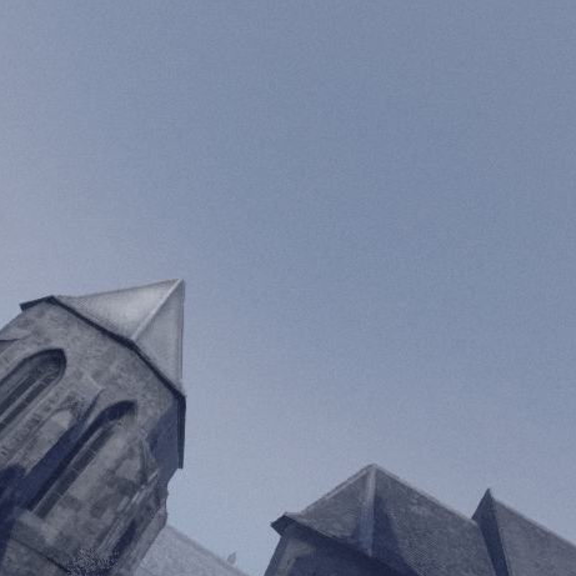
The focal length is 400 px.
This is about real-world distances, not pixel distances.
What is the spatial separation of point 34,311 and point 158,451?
676 cm

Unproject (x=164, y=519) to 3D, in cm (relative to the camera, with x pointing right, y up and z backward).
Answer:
(-630, -1192, -2025)

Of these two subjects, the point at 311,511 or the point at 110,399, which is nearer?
the point at 110,399

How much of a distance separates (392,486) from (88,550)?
45.8 feet

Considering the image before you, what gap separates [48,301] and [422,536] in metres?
17.3

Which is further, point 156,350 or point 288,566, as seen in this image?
point 288,566

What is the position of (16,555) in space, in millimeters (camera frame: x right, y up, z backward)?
(-6618, -6587, -9748)

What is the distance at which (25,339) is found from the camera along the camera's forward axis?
11697 mm

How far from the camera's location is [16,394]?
1130 cm

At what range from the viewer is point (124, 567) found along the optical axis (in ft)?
60.8

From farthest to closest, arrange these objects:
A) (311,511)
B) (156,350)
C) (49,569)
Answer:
(311,511), (156,350), (49,569)

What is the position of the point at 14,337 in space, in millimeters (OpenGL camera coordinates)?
(-7818, -1488, -11611)

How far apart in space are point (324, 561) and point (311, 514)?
202 centimetres

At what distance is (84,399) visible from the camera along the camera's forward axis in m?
10.8

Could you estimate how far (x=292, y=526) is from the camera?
56.7 ft

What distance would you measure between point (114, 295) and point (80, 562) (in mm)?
7966

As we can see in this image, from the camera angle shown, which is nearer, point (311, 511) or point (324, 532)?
point (324, 532)

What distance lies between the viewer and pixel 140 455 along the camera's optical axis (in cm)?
1217

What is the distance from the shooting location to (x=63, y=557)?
10.3 metres

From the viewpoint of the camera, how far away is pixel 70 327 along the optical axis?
40.2 ft

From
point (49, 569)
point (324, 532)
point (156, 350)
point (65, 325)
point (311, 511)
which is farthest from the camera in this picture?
point (311, 511)

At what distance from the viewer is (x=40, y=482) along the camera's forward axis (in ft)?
34.0

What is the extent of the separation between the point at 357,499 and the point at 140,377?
1140 cm
